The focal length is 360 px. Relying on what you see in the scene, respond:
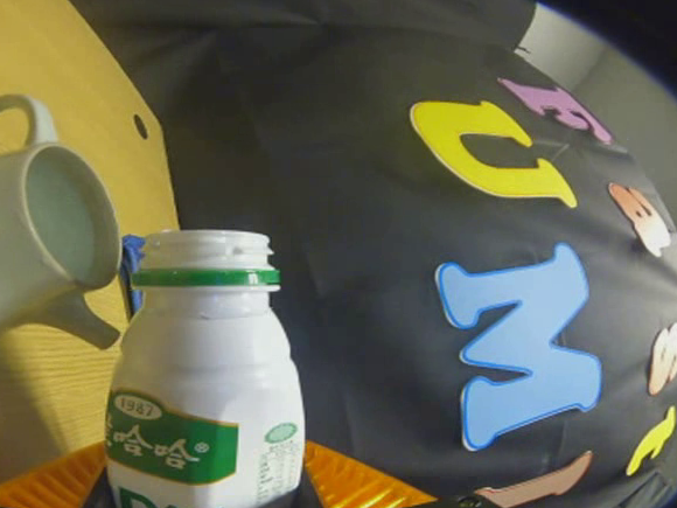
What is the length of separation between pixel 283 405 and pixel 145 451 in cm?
4.0

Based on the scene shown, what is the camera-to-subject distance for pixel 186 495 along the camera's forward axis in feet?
0.212

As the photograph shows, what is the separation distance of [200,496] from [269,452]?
0.024 m

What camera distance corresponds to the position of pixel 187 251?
3.29 inches

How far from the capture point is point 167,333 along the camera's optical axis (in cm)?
7.6

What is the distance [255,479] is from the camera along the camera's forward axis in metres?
0.076

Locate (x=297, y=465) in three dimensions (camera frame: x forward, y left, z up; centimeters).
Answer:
(9.2, 0.7, -7.3)

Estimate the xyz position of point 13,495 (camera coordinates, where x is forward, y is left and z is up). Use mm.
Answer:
(41, 81, -75)

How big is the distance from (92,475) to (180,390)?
55mm

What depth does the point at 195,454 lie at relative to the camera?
67mm

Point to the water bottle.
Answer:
(204,404)

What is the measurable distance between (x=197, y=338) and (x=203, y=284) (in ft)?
0.049

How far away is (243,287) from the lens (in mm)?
86

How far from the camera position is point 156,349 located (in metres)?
0.074

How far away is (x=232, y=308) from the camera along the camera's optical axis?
0.277ft
